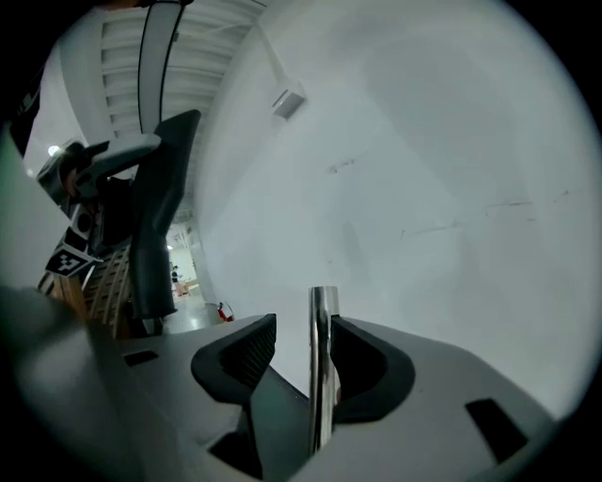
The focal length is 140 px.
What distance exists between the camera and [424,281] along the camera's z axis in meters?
0.17

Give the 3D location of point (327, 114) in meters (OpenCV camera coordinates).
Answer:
(0.056, -0.273, 0.239)

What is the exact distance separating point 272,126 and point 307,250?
40.4cm

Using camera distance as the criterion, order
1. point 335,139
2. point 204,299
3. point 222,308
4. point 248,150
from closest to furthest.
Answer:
point 335,139 → point 248,150 → point 222,308 → point 204,299

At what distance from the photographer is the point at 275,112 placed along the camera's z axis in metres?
0.30

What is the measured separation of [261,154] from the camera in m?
0.44

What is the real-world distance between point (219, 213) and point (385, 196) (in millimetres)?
1077

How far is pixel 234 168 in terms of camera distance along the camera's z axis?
0.63 m

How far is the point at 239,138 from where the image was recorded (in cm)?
55.8

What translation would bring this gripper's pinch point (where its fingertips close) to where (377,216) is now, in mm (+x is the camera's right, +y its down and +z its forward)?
(135, -97, 113)

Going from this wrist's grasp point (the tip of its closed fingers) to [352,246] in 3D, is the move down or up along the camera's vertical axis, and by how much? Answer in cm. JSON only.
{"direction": "up", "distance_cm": 4.5}

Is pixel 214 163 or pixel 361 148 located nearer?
pixel 361 148

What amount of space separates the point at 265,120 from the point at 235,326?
22.42 inches

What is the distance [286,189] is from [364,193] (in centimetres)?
22.0

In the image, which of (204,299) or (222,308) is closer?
(222,308)

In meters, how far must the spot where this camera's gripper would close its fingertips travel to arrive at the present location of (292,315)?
0.41

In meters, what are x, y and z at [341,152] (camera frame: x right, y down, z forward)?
(0.078, -0.174, 0.241)

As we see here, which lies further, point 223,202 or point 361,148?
point 223,202

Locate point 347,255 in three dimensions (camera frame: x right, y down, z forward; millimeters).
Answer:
(92, 27, 274)

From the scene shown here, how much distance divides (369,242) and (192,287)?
222.80 inches

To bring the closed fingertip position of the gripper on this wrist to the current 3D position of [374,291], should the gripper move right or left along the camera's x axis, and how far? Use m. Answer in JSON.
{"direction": "right", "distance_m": 0.144}

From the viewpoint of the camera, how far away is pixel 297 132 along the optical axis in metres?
0.31

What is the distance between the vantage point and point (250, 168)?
51.0cm

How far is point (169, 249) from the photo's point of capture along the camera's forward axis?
13.682 ft

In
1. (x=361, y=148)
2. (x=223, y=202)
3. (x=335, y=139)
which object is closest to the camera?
(x=361, y=148)

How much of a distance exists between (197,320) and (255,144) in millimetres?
4272

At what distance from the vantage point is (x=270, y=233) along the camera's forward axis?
1.553 feet
